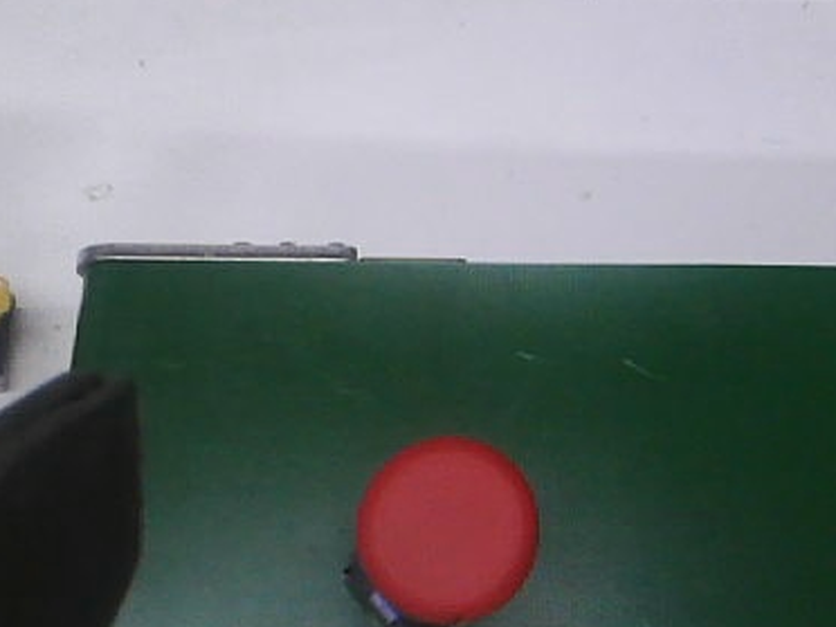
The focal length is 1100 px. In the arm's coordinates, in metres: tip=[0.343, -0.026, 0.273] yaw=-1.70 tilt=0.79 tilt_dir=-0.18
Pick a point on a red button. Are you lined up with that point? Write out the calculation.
Red button: at (450, 538)
Where the gripper would land, going straight down: (477, 600)
Offset right in the picture ≈ -0.007 m
Offset up in the picture ≈ 0.011 m
Picture right, in the arm's axes = (cos(yaw), sin(yaw)) = (cos(-1.70), sin(-1.70)) = (-0.129, -0.992)
Picture up, in the arm's axes = (-sin(yaw), cos(yaw)) = (0.992, -0.129)
Move = offset right × picture right + offset up × picture up = -0.007 × (-0.129, -0.992) + 0.011 × (0.992, -0.129) = (0.012, 0.006) m
New position = tip + move = (0.343, -0.026) + (0.012, 0.006) = (0.355, -0.020) m
Distance to move = √(0.012² + 0.006²) = 0.013 m
Lined up (within 0.02 m)? 0.013 < 0.02, so yes
